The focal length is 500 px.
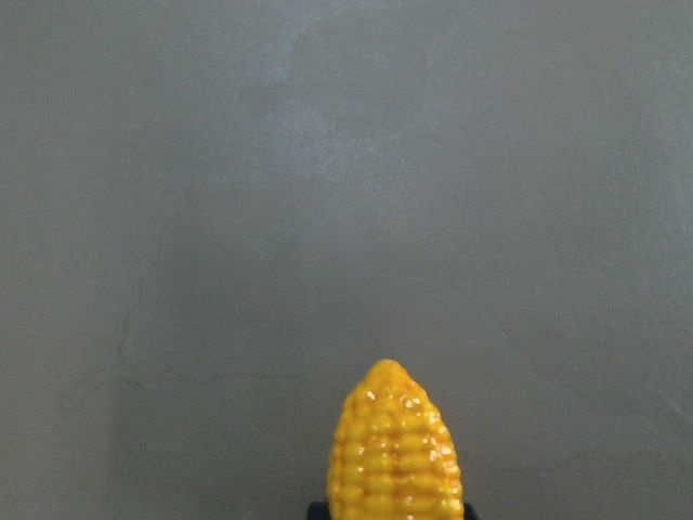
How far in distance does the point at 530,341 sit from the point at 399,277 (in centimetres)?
5.4

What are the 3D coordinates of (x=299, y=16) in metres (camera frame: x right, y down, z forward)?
(-0.021, -0.109, 0.226)

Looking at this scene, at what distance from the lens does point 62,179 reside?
194 mm

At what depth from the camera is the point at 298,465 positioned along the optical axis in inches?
6.52

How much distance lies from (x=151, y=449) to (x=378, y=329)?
8.6 cm

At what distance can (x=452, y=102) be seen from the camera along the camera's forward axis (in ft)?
0.711

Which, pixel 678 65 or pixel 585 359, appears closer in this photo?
pixel 585 359

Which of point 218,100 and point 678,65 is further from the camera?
point 678,65

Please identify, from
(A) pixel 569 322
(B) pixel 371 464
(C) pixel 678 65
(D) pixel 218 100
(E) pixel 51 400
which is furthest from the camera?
(C) pixel 678 65

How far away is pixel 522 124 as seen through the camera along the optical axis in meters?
0.215

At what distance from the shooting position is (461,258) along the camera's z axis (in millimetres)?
194

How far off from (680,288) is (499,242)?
0.073 metres

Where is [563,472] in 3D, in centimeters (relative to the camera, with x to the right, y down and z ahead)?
(7.4, 7.3, 17.0)

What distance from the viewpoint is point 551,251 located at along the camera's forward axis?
0.197 meters

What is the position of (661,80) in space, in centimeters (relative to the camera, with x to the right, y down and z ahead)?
(14.4, -8.1, 22.8)

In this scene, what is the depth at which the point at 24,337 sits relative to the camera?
17.4 cm

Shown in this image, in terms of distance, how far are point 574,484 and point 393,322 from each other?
81 millimetres

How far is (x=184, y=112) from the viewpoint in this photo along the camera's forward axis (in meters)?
0.207

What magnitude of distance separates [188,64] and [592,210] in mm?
180

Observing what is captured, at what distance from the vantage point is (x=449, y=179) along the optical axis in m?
0.205

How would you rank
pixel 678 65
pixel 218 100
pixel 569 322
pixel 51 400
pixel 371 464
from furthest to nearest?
pixel 678 65
pixel 218 100
pixel 569 322
pixel 51 400
pixel 371 464

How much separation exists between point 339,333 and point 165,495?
77 mm

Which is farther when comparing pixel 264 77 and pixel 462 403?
pixel 264 77
